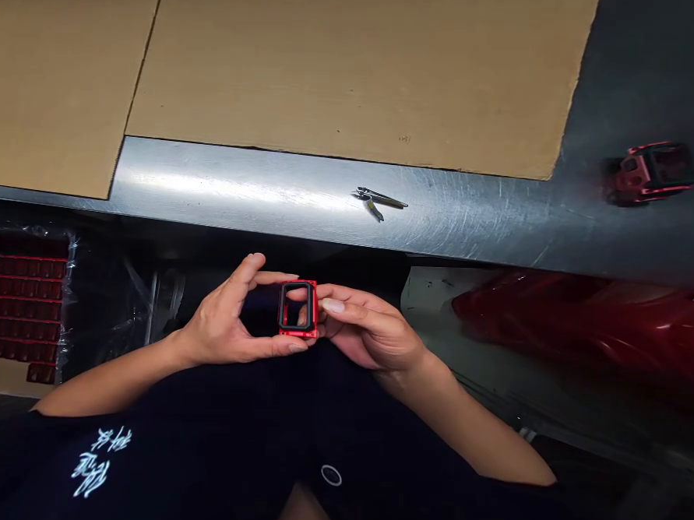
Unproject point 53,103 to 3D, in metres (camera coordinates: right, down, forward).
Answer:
(-0.323, -0.246, 0.180)

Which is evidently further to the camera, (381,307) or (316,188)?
(316,188)

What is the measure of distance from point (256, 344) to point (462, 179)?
31.9 cm

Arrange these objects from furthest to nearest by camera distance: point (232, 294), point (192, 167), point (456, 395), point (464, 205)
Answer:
point (464, 205) → point (456, 395) → point (192, 167) → point (232, 294)

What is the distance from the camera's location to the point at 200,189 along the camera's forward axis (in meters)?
0.25

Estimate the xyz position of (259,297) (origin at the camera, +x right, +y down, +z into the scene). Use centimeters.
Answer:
(-8.5, 5.2, 24.2)

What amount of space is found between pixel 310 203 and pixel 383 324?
180mm

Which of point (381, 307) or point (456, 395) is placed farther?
point (456, 395)

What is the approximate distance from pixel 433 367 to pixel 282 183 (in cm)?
27.7

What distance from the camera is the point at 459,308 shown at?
127.2 cm

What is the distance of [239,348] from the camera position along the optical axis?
187 mm

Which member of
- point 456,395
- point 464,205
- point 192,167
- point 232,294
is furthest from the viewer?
point 464,205

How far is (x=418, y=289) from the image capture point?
1249mm

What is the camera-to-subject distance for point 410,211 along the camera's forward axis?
322mm

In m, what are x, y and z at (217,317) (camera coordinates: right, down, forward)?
(-0.101, 0.064, 0.181)

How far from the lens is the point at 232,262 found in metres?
0.78

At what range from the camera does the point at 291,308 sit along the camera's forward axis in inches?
8.98

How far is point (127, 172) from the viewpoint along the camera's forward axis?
21.7 cm

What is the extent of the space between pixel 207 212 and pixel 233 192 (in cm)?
4.3

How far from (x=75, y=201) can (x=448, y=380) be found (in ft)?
1.52

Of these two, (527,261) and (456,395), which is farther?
(527,261)

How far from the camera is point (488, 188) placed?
0.35m

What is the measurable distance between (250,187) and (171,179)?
0.10m
